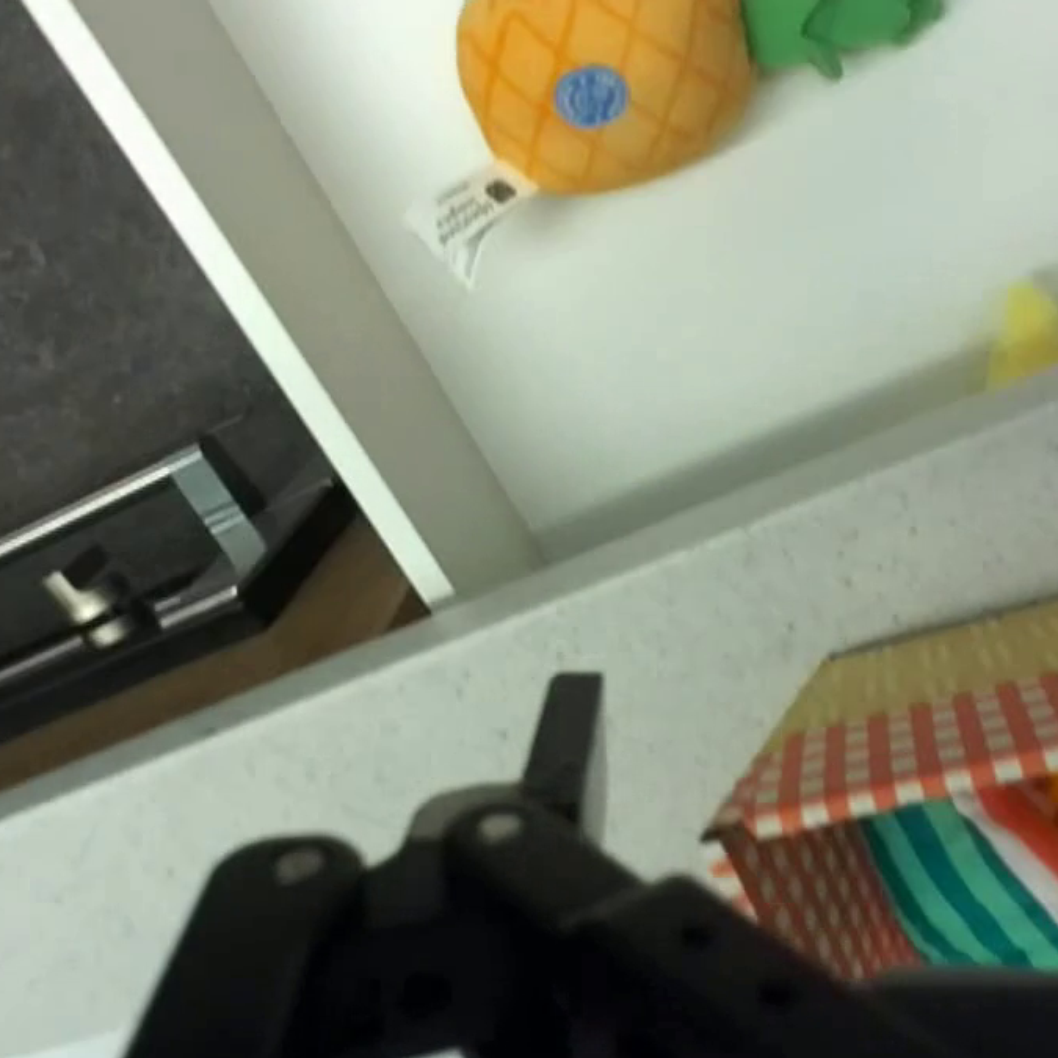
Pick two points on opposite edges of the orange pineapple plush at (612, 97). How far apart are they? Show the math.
Physical size: about 9.5 cm
Opposite edges: (467, 97), (750, 97)
Size in pixels = 750 - 467 = 283 px
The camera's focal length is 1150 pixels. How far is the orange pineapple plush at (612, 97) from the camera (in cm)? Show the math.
Depth = focal length * physical size / size in pixels = 1150 * 9.5 / 283 = 38.6 cm
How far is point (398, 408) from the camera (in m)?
0.440
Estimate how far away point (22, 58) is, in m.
1.103
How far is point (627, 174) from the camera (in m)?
0.394
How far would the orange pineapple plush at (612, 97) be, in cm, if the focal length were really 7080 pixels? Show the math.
Depth = focal length * physical size / size in pixels = 7080 * 9.5 / 283 = 237.7 cm
